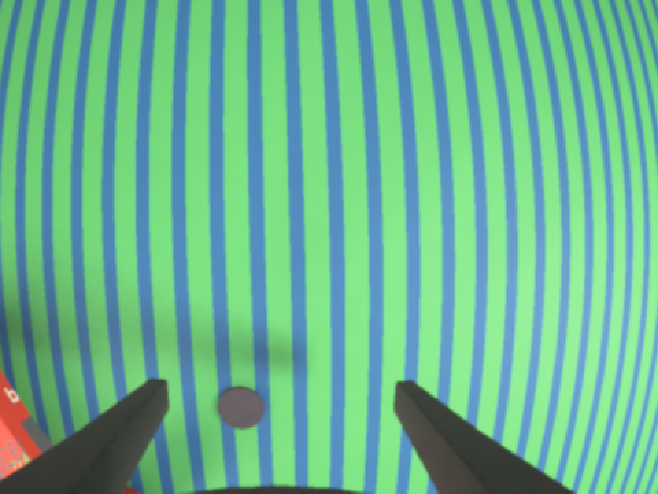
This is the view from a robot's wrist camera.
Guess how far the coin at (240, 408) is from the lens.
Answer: Estimated at 18.1cm.
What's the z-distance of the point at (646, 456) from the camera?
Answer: Looks like 21.4cm.
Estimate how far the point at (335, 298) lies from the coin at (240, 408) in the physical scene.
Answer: Best guess: 6.8cm.
